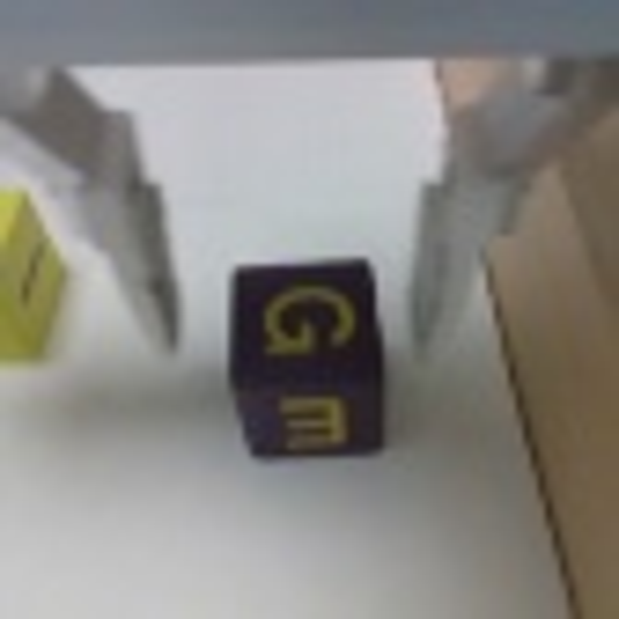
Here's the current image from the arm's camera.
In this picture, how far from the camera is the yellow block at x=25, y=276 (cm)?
Its depth is about 21.6 cm.

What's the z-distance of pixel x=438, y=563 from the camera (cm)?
Estimated at 18.7 cm.

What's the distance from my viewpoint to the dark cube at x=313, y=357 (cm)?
I'd say 17.8 cm.

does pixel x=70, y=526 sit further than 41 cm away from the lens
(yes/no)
No

